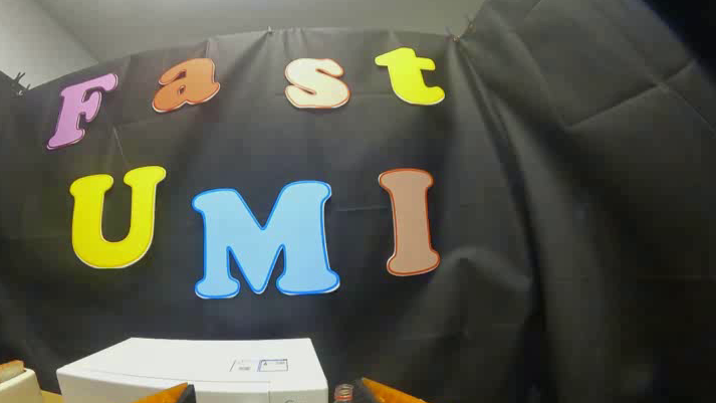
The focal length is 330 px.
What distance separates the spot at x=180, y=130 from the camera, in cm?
It's roughly 80.5 cm from the lens.

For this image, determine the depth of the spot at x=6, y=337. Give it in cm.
About 45.9 cm from the camera.

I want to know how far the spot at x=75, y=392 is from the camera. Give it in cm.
Estimated at 24.5 cm.

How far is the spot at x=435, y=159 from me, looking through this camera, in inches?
It's 34.5 in away.

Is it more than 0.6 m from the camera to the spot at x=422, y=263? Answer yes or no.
Yes.

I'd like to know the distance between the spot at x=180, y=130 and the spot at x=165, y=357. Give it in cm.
Approximately 69.1 cm.

